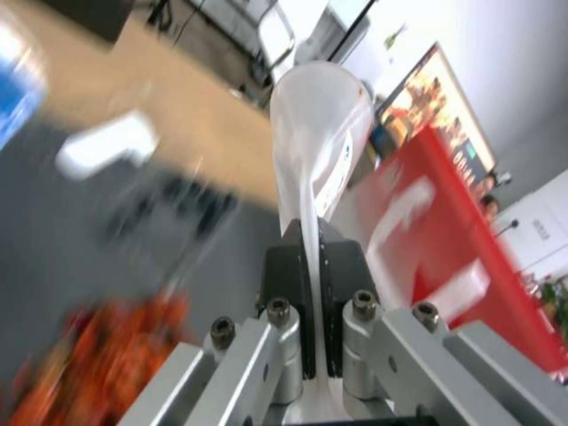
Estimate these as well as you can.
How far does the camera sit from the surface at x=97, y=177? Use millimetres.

319

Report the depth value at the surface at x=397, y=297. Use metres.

0.374

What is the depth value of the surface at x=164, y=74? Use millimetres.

512

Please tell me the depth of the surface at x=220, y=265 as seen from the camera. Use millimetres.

402

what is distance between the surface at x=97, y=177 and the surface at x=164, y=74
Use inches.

9.8

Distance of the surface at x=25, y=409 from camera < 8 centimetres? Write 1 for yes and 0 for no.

0

